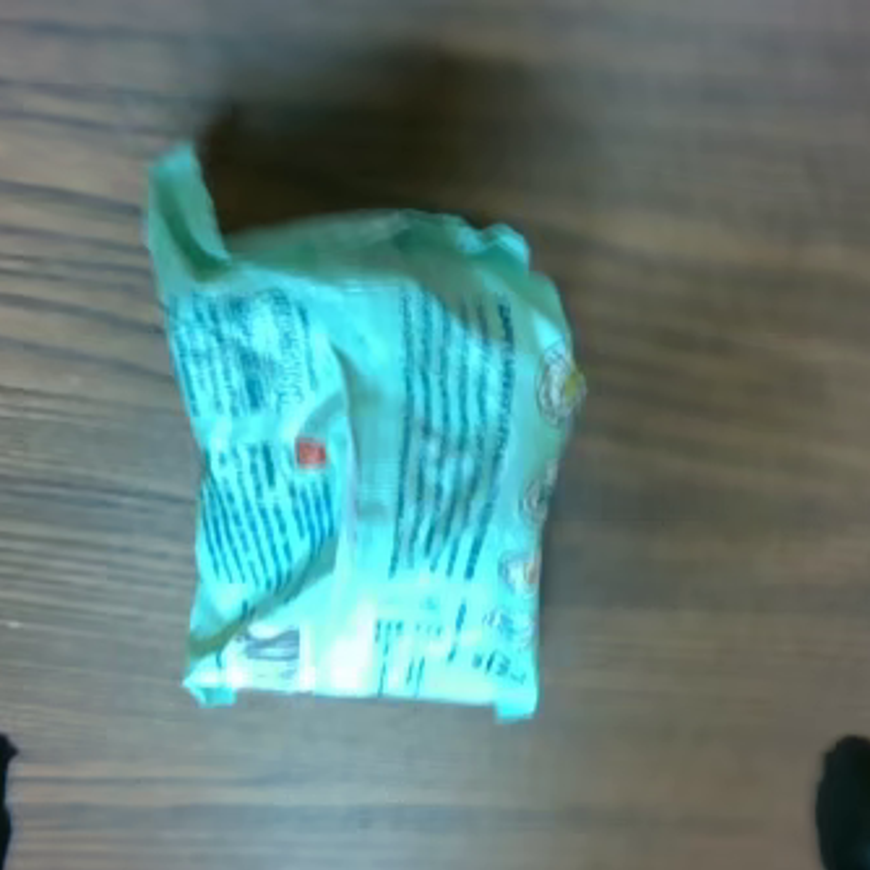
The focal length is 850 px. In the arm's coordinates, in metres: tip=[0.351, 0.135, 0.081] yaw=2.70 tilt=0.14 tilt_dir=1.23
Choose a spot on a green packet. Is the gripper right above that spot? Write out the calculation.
Green packet: pixel (378, 378)
Spot straight below the gripper: (429, 515)
Offset right in the picture ≈ -0.008 m
Offset up in the picture ≈ 0.023 m
Picture right, in the arm's axes = (cos(yaw), sin(yaw)) = (cos(2.70), sin(2.70)) = (-0.904, 0.427)
Picture up, in the arm's axes = (-sin(yaw), cos(yaw)) = (-0.427, -0.904)
Move = offset right × picture right + offset up × picture up = -0.008 × (-0.904, 0.427) + 0.023 × (-0.427, -0.904) = (-0.003, -0.024) m
Goal = tip + move = (0.351, 0.135) + (-0.003, -0.024) = (0.348, 0.111) m
Distance to move = √((-0.003)² + (-0.024)²) = 0.024 m
Lined up (within 0.02 m)? 0.024 ≥ 0.02, so no
